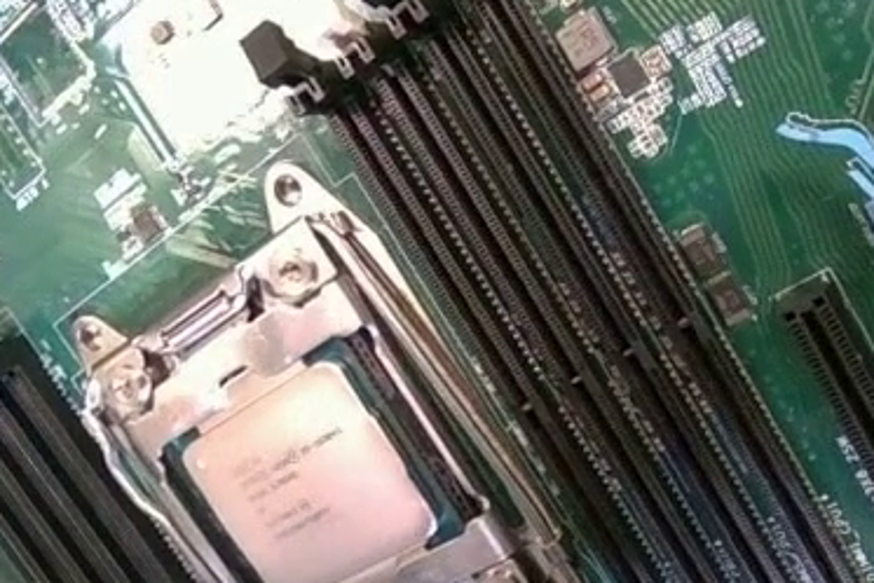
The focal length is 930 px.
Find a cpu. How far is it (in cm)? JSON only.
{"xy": [303, 483], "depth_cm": 17.6}
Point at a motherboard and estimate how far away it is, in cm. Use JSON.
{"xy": [788, 256], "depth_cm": 14.6}
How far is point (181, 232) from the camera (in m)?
0.17
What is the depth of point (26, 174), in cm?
18.0
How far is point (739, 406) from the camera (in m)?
0.15
